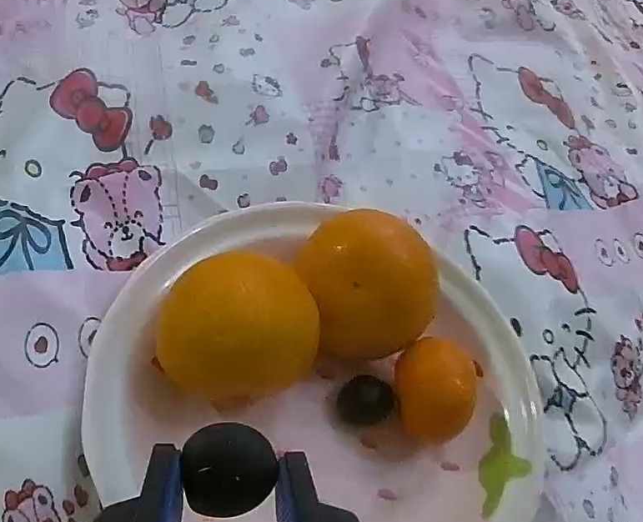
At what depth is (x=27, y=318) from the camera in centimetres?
18.2

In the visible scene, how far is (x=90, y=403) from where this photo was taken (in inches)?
6.48

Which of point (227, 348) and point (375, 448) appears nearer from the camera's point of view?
point (227, 348)

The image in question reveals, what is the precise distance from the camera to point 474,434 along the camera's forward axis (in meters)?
0.225

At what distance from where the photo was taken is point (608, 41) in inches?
18.19

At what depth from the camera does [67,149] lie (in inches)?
8.92

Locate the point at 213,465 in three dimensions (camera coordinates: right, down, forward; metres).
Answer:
(-0.024, 0.046, 0.108)

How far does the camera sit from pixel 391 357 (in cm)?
23.1

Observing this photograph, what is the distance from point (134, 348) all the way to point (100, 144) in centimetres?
11.0

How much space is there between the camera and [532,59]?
1.237ft

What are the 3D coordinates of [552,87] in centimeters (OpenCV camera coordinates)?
(18.9, -14.2, 36.8)

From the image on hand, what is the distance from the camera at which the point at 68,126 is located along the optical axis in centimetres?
23.3

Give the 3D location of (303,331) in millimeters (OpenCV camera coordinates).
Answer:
(-6, 25, 184)

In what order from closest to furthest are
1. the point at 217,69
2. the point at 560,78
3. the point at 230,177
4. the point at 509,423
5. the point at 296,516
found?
1. the point at 296,516
2. the point at 509,423
3. the point at 230,177
4. the point at 217,69
5. the point at 560,78

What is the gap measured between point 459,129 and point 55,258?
0.818 feet

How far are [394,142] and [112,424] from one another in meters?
0.216

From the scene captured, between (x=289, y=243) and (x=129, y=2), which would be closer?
(x=289, y=243)

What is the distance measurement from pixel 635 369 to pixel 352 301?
8.17 inches

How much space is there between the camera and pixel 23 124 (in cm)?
22.5

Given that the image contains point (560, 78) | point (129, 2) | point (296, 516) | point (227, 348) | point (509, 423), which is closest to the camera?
point (296, 516)

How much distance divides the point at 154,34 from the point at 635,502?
400 millimetres

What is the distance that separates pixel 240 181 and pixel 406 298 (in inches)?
3.87

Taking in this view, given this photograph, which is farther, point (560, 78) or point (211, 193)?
point (560, 78)
